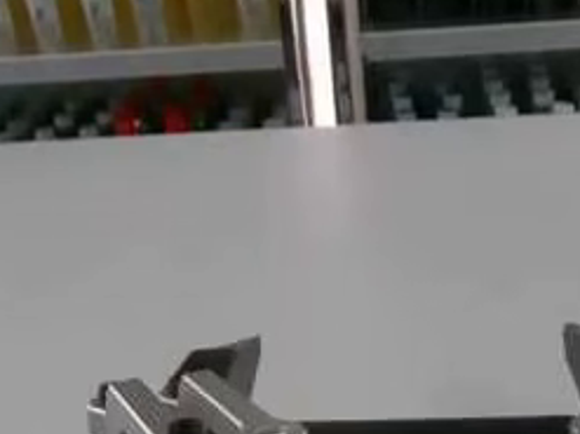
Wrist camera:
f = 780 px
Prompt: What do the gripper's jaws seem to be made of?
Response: Grey metal, by the look of it

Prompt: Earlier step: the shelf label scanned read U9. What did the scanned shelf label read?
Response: U9

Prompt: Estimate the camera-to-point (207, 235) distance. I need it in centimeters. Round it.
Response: 44 cm

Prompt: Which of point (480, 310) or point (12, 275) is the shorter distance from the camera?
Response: Point (480, 310)

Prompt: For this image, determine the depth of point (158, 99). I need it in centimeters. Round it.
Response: 128 cm

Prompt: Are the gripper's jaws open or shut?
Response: The jaws are open, set wide apart.

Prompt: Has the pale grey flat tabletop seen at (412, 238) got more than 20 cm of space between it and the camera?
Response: Yep

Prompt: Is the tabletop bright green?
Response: No, it's pale grey

